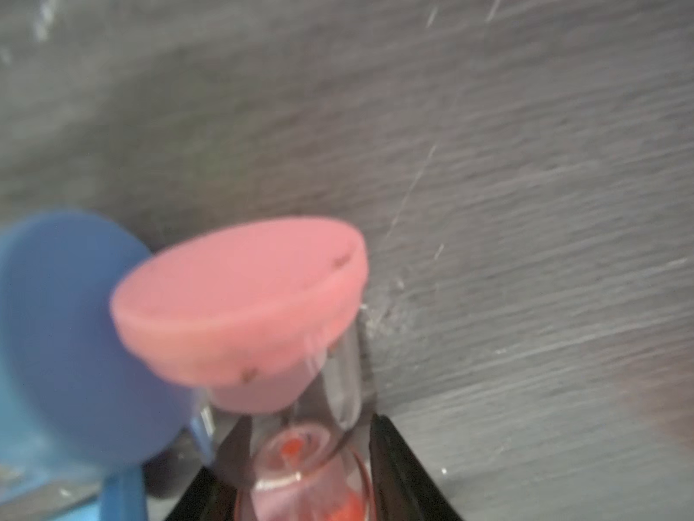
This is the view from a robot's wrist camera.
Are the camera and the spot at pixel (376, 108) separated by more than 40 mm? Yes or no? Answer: yes
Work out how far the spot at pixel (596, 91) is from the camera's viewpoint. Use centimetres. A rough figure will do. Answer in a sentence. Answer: Relative to the camera, the spot at pixel (596, 91) sits at a depth of 7 cm.
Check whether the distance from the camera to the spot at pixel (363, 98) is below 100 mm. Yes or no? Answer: yes
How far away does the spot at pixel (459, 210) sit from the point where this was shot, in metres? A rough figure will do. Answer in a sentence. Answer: The spot at pixel (459, 210) is at a depth of 0.08 m.
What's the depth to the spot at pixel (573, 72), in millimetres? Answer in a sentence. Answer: In this image, the depth of the spot at pixel (573, 72) is roughly 72 mm.
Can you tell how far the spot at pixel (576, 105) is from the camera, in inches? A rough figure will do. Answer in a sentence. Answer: The spot at pixel (576, 105) lies at roughly 3 in from the camera.
